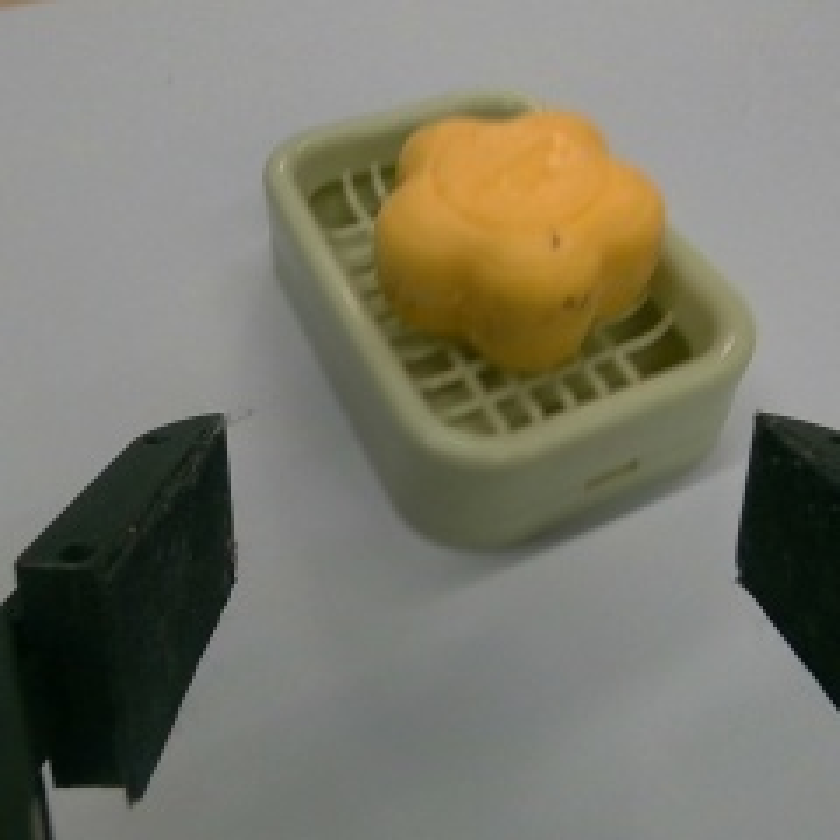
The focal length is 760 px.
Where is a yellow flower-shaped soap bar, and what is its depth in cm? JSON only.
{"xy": [523, 218], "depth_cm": 15.5}
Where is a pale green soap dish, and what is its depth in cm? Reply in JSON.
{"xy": [505, 449], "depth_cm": 14.8}
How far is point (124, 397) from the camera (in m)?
0.196
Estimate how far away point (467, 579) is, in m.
0.165
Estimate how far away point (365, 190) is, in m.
0.219
